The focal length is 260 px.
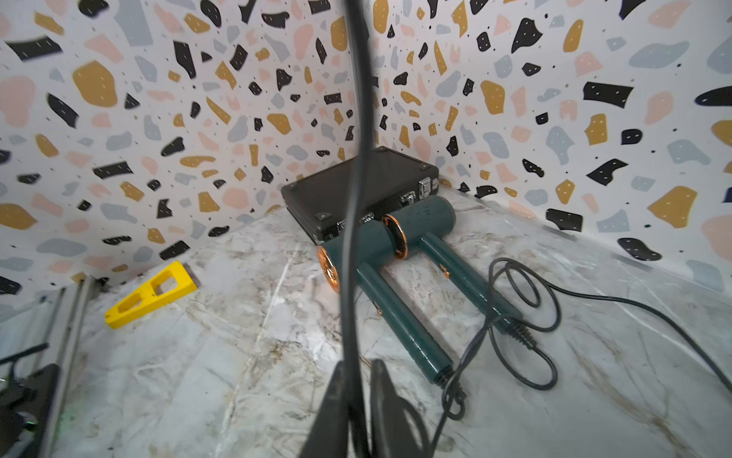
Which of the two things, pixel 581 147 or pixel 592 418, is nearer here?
pixel 592 418

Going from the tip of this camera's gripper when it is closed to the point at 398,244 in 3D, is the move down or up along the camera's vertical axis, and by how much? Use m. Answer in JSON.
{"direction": "up", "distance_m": 0.024}

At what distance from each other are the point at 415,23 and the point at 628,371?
0.616 metres

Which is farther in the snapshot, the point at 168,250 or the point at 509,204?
the point at 168,250

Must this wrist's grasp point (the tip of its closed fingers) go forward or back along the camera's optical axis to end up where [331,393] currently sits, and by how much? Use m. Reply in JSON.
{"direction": "back", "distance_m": 0.019}

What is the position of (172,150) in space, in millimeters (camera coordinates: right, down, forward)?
(-391, -149, 533)

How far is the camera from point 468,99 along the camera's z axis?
20.05 inches

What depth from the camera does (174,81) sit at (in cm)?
49.7

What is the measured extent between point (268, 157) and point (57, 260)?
443 millimetres

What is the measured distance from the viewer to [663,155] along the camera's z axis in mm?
335

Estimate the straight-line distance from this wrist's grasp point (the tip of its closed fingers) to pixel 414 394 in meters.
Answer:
0.228

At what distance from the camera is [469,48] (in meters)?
0.468

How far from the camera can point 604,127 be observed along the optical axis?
36.9 cm

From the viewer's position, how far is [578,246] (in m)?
0.408

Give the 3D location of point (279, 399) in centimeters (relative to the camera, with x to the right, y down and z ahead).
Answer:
(-9.3, 18.4, 29.5)

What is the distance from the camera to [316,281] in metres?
0.426

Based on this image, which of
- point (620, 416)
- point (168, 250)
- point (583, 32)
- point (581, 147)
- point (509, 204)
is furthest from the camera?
point (168, 250)

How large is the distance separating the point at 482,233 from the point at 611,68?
10.44 inches

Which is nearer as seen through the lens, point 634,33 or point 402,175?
point 634,33

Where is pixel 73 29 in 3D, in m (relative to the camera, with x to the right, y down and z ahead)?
(-0.455, -0.291, 0.406)

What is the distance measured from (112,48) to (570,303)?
2.621 feet

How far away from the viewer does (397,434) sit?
6.2cm

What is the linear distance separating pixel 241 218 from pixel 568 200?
704 mm

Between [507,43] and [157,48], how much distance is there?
614 millimetres

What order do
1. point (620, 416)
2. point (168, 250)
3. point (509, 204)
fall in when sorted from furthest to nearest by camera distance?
point (168, 250) → point (509, 204) → point (620, 416)

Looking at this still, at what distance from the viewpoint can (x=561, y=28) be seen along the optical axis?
362mm

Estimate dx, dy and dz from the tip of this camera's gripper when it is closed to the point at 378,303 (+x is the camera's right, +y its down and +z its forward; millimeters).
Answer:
(23, 43, 242)
